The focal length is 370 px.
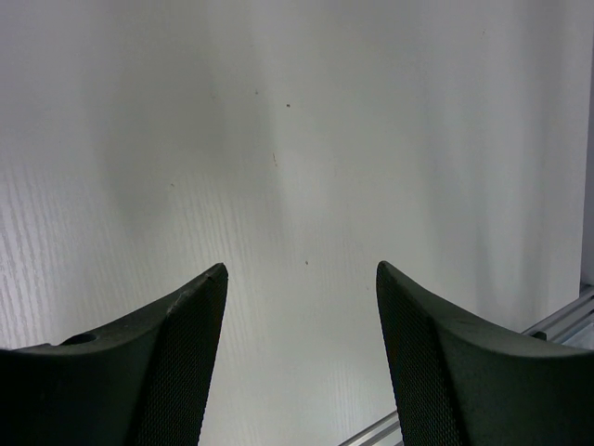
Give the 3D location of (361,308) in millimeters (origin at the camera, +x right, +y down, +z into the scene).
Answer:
(61, 86, 372)

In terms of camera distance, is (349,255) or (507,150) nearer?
(349,255)

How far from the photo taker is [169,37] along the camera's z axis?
0.25 m

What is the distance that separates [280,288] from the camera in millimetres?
319

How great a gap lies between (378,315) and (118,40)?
331 millimetres

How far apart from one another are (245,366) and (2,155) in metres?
0.23

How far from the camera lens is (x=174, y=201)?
264 millimetres

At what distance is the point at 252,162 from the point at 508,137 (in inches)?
14.32

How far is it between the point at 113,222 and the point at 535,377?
0.25m

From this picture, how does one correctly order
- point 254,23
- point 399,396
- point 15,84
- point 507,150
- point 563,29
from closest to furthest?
1. point 399,396
2. point 15,84
3. point 254,23
4. point 507,150
5. point 563,29

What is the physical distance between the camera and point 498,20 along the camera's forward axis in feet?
1.42

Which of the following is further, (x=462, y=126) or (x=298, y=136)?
(x=462, y=126)

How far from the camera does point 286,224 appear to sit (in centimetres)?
31.4

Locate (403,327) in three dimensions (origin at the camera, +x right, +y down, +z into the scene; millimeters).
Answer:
(30, 31, 109)

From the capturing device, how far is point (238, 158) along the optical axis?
0.28 meters

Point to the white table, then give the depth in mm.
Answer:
[279,139], 302 mm

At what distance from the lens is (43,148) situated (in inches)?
8.63

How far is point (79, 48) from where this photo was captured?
0.22 meters
